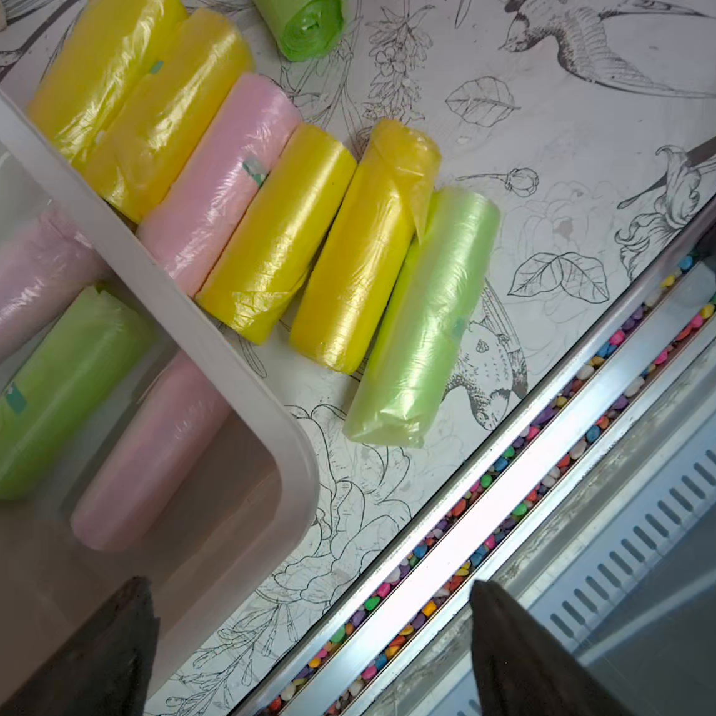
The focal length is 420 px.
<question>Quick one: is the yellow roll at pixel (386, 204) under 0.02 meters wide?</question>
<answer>no</answer>
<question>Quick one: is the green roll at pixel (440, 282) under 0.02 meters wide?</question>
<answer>no</answer>
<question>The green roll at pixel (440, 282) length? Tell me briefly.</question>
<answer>0.152 meters, roughly.</answer>
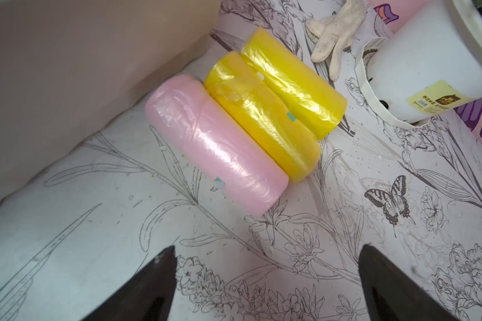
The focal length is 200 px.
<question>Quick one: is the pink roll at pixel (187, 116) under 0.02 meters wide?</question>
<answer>no</answer>
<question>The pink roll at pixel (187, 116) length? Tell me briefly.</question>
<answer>0.128 meters, roughly.</answer>
